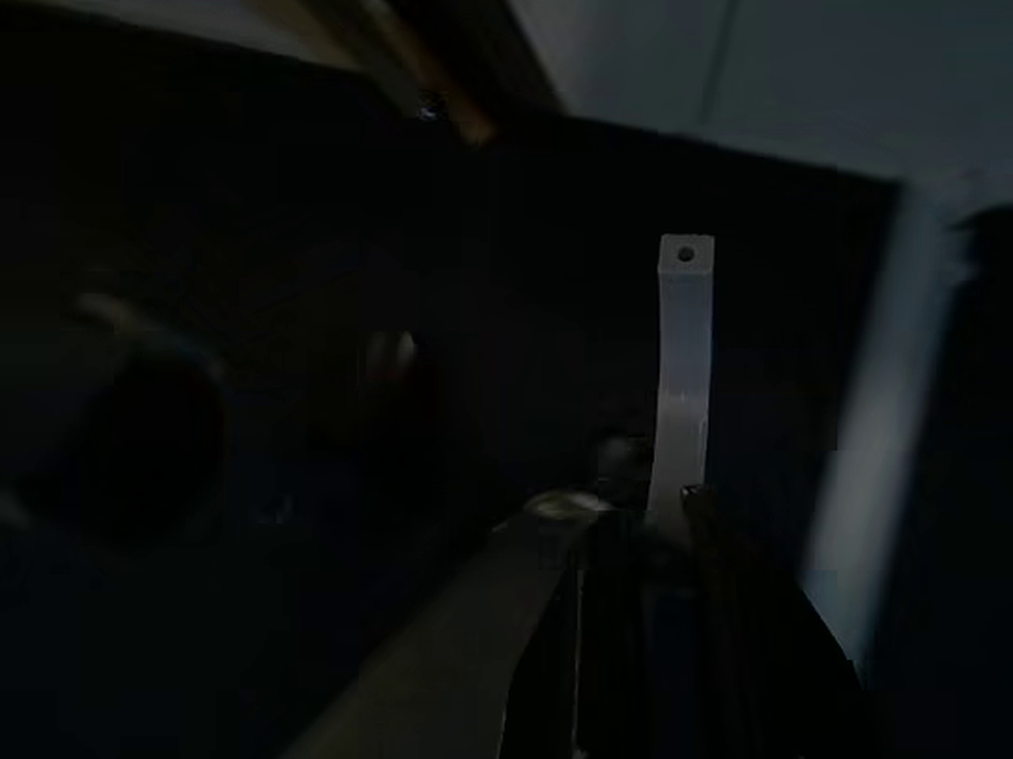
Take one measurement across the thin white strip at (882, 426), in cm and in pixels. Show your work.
Real size ≈ 5.5 cm
Opposite edges: (846, 417), (918, 435)
Size in the image = √((918 - 846)² + (435 - 417)²) = 74 px
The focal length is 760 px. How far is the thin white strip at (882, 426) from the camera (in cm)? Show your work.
Depth = focal length × real size / size in the image = 760 × 5.5 / 74 = 56.5 cm
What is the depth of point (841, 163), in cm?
58.0
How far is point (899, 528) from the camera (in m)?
0.572
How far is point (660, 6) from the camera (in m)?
0.610
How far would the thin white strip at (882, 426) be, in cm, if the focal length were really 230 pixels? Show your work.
Depth = focal length × real size / size in the image = 230 × 5.5 / 74 = 17.1 cm
